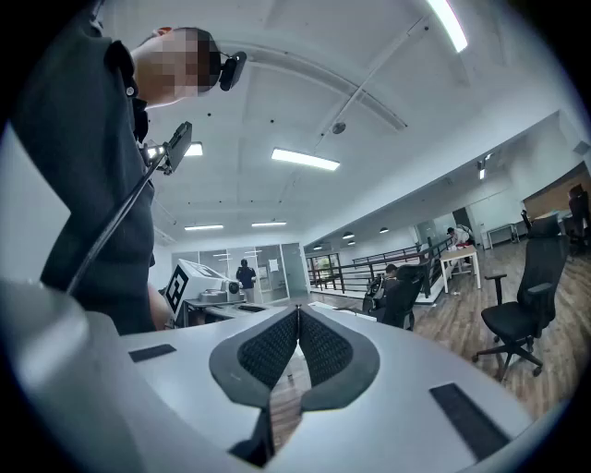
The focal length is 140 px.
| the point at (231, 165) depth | 2.8 metres. |
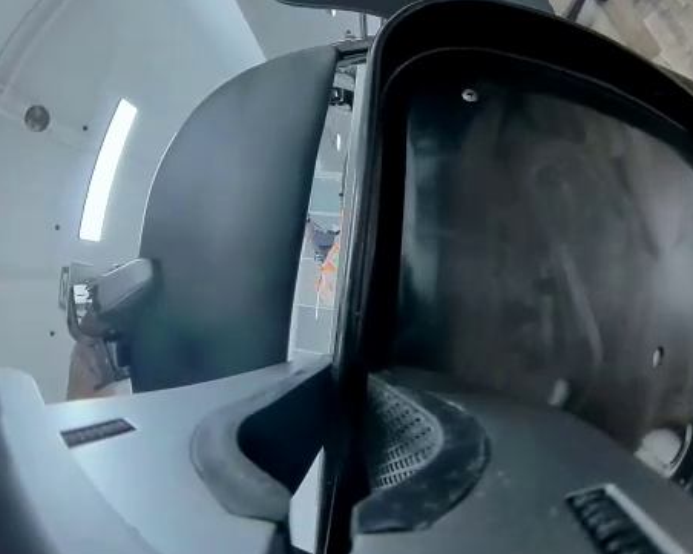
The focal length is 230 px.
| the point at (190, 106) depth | 2.3 metres. |
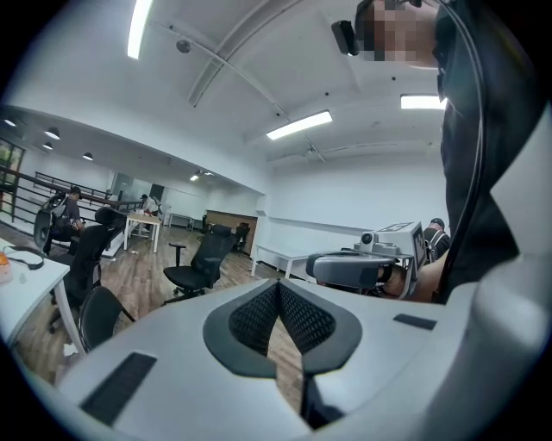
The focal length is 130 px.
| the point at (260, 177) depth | 3.7 metres. |
